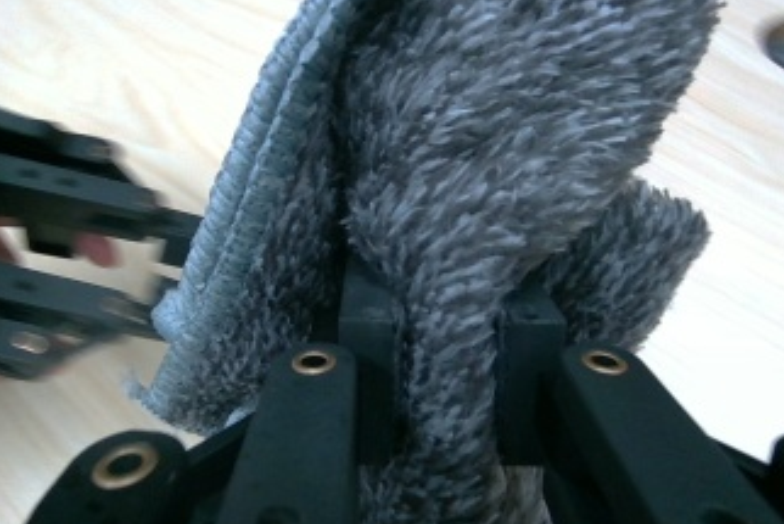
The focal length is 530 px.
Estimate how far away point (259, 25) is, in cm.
33.8
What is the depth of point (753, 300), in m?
0.238
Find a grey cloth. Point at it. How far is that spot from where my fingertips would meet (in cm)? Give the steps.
Where the fingertips would meet: pixel (425, 274), depth ≈ 11.2 cm
Grey cloth: pixel (500, 135), depth ≈ 7.5 cm
Forward = object depth − fingertip depth = 7.5 − 11.2 = -3.7 cm
Right of the fingertips ≈ 0.8 cm
Down from the fingertips ≈ -2.2 cm
Straight-line distance = √(forward² + right² + down²) = √((-3.7)² + 0.8² + (-2.2)²) = 4.4 cm
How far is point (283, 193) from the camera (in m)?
0.082
